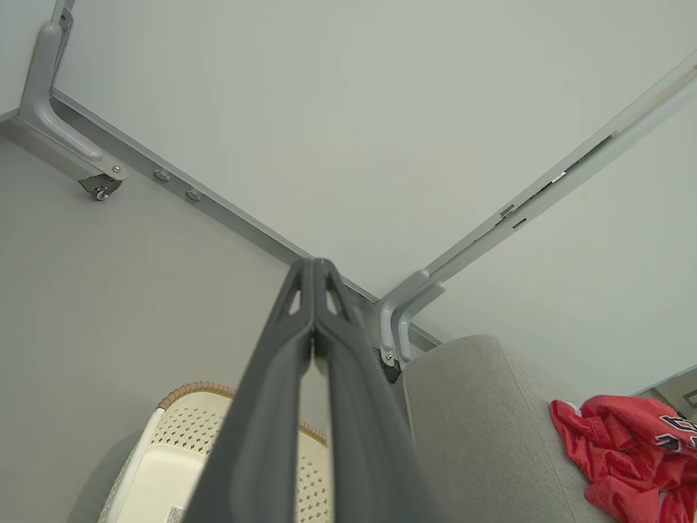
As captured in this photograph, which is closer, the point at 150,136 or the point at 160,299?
the point at 160,299

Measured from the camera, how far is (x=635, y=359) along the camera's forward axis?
1.218 meters

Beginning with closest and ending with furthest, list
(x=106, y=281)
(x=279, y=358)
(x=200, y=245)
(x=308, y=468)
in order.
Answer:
(x=279, y=358), (x=308, y=468), (x=106, y=281), (x=200, y=245)

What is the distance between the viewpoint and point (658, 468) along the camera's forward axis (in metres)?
0.510

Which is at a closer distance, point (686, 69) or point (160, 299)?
point (160, 299)

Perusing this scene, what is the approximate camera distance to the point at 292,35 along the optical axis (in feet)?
1.997

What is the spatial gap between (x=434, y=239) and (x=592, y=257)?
0.403m

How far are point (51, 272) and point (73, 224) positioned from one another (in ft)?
0.382

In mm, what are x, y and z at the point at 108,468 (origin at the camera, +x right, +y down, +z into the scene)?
(-304, 266, 416)

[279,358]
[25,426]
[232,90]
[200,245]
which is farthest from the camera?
[200,245]

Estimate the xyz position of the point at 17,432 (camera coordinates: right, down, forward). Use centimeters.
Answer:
(-39.0, 20.5, 36.7)

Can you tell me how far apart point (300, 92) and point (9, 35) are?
0.458 m

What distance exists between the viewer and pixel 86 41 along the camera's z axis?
0.574 metres

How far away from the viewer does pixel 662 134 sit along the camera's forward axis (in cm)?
77.2

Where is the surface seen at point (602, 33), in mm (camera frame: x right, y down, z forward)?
(449, -403, 652)

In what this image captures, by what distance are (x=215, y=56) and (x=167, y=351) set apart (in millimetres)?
536

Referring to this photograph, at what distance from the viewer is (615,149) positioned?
2.595 ft

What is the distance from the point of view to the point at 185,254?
0.717 metres

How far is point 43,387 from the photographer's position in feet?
1.350

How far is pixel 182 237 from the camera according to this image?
739 millimetres

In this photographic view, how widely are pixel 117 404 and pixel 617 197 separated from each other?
106.0 centimetres

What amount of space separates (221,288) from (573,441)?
653mm

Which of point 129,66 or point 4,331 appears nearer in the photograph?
point 4,331
